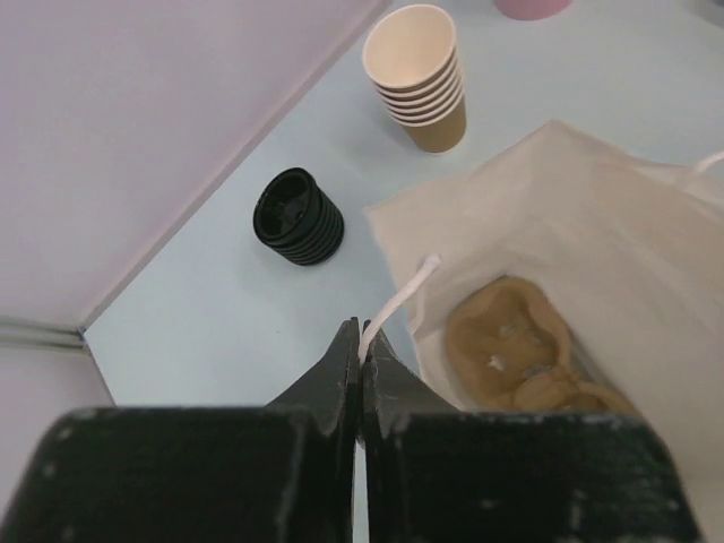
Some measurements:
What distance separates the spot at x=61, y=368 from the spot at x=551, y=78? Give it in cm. It's about 76.7 centimetres.
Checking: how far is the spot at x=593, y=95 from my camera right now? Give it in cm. Somewhere near 48.1 centimetres.
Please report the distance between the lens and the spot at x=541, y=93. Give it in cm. I'd estimate 50.4 centimetres.
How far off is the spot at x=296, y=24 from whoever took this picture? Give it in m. 0.586 metres from the camera.
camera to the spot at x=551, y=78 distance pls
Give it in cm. I'd estimate 50.4 centimetres.
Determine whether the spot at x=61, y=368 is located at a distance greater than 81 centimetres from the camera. no
